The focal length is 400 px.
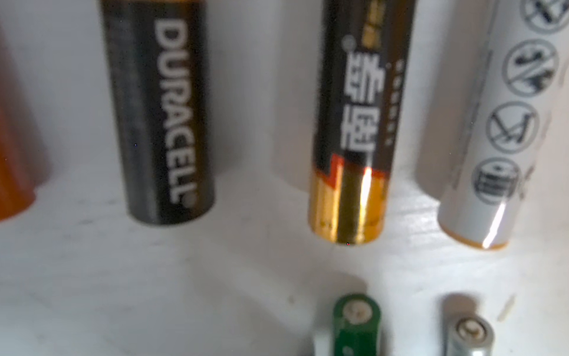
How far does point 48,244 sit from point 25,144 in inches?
0.75

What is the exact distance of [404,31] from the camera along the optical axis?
0.053 metres

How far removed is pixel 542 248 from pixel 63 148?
3.83 inches

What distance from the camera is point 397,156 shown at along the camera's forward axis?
0.074 m

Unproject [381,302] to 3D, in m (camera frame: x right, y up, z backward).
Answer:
(0.022, -0.026, -0.089)

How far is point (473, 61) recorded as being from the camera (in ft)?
0.214

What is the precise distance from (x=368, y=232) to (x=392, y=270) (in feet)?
0.076

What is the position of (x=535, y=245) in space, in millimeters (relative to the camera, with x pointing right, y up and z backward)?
(56, -14, -82)

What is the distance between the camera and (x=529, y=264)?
0.084 meters

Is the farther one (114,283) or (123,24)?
(114,283)

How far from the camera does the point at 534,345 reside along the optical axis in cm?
9.4

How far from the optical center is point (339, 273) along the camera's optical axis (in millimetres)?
86

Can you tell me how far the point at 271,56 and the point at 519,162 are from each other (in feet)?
0.144

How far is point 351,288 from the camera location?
0.088 meters

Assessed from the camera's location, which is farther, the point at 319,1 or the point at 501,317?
the point at 501,317

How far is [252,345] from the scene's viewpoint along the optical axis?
9.5 centimetres

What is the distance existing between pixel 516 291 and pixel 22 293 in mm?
105

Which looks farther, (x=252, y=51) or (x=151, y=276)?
(x=151, y=276)

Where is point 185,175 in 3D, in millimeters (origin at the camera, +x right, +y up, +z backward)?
(-14, 1, -64)

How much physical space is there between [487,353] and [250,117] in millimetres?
69

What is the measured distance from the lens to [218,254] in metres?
0.085
